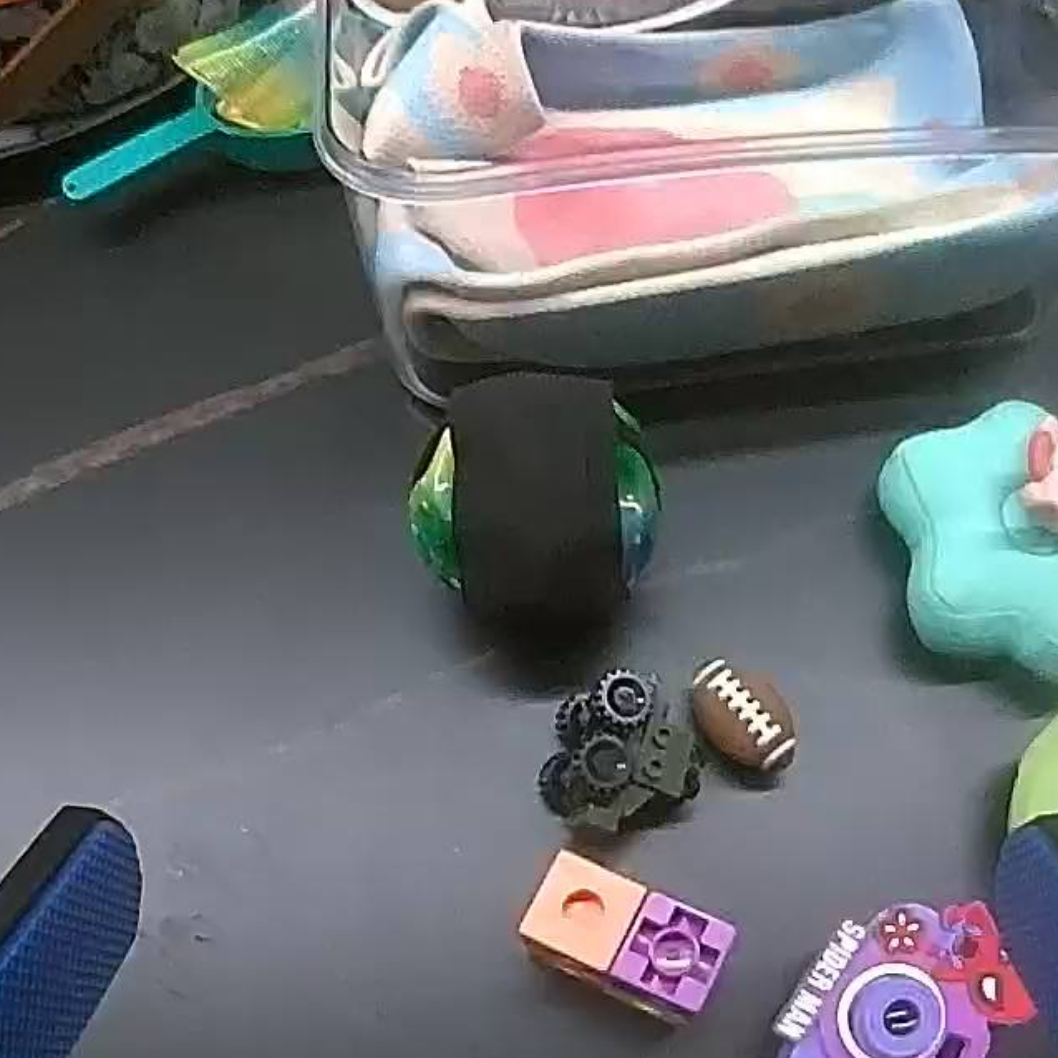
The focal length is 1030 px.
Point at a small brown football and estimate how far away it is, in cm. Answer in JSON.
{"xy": [740, 713], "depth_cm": 23.5}
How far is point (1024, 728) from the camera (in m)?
0.248
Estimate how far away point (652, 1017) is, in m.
0.216
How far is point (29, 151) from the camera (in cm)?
34.5
